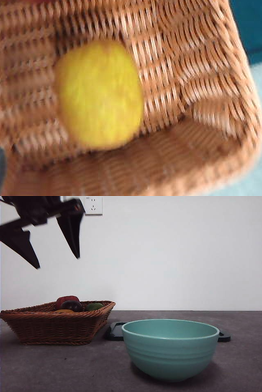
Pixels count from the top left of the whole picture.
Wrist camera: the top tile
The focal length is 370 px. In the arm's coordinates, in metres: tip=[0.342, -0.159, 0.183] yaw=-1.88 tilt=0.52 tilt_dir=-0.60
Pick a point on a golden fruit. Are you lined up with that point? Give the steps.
Golden fruit: pixel (98, 93)
Going straight down, the gripper lands at: (117, 138)
Gap right in the image: about -0.013 m
Gap up in the image: about 0.027 m
Image right, in the arm's axes = (cos(yaw), sin(yaw)) = (cos(-1.88), sin(-1.88)) = (-0.304, -0.953)
Image up, in the arm's axes = (-sin(yaw), cos(yaw)) = (0.953, -0.304)
Move = gap right * image right + gap up * image up = -0.013 * (-0.304, -0.953) + 0.027 * (0.953, -0.304) = (0.030, 0.004) m
Target = tip + move = (0.342, -0.159) + (0.030, 0.004) = (0.372, -0.155) m
Distance to move = sqrt(0.030^2 + 0.004^2) = 0.030 m
Lined up (within 0.02 m)? 0.030 >= 0.02, so no
